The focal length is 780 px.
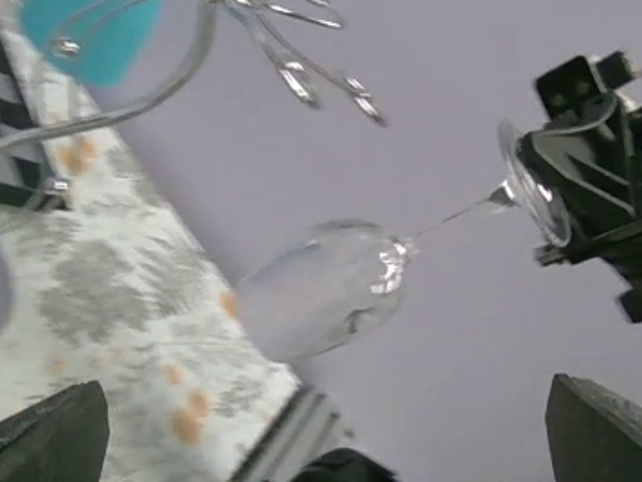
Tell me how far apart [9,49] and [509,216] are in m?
0.545

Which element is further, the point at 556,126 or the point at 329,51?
the point at 329,51

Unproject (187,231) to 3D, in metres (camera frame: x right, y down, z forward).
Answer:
(-0.161, -0.010, 0.946)

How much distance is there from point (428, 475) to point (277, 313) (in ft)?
1.950

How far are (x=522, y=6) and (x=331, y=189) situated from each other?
0.915 feet

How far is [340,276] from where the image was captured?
41.8cm

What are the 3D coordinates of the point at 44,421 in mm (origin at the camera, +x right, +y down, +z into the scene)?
(-42, 27, 116)

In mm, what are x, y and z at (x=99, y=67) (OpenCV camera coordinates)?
(-158, -123, 566)

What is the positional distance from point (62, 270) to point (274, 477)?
0.290 metres

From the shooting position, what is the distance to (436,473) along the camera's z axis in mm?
941

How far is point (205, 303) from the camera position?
859 millimetres

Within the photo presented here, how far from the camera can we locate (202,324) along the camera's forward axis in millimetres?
829

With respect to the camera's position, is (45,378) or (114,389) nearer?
(45,378)

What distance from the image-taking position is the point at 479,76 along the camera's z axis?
32.12 inches

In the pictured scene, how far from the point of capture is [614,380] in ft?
2.781

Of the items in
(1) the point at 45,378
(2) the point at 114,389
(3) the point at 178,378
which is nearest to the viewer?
(1) the point at 45,378

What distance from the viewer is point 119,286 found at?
2.468ft

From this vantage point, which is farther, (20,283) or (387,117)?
(387,117)

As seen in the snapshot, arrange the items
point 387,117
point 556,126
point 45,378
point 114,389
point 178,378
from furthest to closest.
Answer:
point 387,117 → point 178,378 → point 114,389 → point 45,378 → point 556,126

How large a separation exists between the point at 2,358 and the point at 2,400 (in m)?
0.036

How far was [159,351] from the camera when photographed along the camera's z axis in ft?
2.429

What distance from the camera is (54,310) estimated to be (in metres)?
0.659

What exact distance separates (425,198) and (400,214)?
0.034m
